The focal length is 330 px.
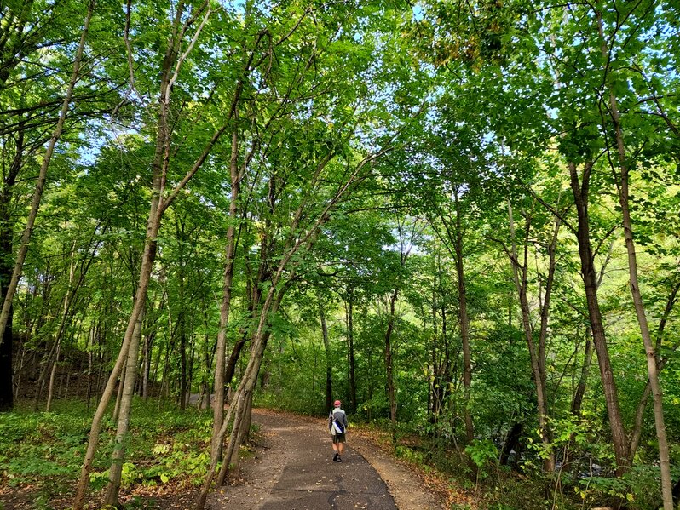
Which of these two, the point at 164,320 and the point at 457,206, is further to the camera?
the point at 164,320

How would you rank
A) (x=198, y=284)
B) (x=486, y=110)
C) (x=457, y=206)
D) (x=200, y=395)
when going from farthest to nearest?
1. (x=200, y=395)
2. (x=198, y=284)
3. (x=457, y=206)
4. (x=486, y=110)

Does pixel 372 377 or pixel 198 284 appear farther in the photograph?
pixel 372 377

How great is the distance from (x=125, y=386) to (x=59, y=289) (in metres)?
12.7

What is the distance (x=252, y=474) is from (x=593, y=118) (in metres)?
9.77

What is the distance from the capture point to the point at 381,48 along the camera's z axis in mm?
8186

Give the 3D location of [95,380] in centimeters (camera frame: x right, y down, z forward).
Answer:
(-1853, 948, 2482)

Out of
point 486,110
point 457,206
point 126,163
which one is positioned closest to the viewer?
point 486,110

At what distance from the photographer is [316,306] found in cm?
1260

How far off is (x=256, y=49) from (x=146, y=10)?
10.0 ft

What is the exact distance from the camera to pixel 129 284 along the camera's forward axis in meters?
13.8

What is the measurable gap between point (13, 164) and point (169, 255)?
15.8 ft

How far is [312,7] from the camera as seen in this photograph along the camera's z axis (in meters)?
5.49

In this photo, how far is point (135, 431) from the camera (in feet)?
33.8

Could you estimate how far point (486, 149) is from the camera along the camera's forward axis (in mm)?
7979

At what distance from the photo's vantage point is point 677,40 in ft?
12.7

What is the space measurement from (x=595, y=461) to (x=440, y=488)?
5115 millimetres

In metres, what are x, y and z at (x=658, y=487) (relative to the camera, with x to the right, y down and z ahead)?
(5.09, 3.72, 5.24)

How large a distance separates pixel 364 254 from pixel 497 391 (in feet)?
18.6

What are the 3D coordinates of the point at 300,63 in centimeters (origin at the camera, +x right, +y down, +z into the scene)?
(-86, -419, 719)

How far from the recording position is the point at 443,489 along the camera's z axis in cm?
845

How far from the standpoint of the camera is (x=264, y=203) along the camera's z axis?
7.40 m
